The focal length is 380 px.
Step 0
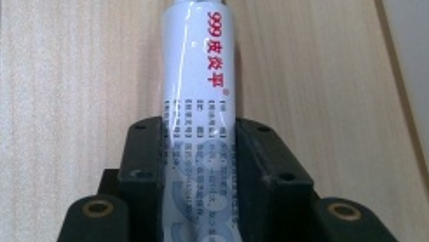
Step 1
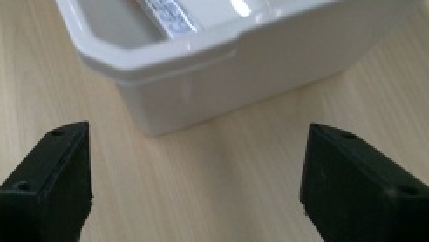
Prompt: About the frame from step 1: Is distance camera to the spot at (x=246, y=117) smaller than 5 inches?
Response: No.

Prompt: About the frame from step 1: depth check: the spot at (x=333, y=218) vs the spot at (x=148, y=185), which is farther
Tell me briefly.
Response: The spot at (x=148, y=185) is the farther one.

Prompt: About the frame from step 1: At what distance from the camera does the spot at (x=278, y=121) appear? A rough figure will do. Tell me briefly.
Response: Roughly 10 inches from the viewpoint.

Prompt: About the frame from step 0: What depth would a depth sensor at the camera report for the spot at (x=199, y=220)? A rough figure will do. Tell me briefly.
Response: Looks like 3 inches.

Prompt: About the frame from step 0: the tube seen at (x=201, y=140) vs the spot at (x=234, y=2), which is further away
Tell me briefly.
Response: The spot at (x=234, y=2) is further away.

